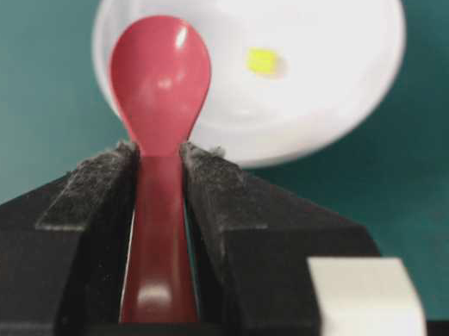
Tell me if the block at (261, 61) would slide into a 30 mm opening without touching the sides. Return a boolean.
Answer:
true
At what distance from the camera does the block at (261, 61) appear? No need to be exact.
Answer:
328 mm
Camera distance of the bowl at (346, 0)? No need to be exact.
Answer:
317 mm
